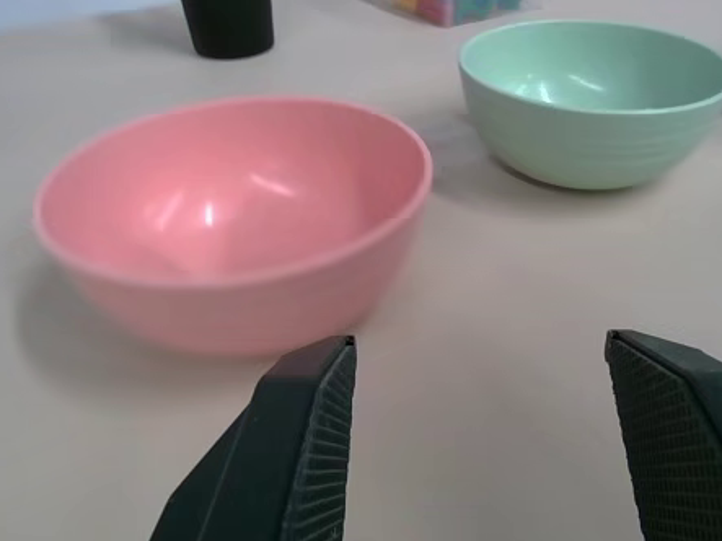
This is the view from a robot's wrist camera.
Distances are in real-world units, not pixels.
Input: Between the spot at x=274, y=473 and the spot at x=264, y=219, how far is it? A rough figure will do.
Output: Approx. 23 centimetres.
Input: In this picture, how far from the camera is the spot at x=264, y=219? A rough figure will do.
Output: Approx. 29 centimetres.
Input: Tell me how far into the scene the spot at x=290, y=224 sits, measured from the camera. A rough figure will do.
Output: Approx. 29 centimetres.
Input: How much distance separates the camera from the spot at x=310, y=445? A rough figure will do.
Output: Approx. 7 centimetres.
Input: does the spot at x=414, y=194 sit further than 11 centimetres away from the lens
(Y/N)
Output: Y.
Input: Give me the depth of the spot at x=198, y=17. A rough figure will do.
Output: Approx. 50 centimetres.
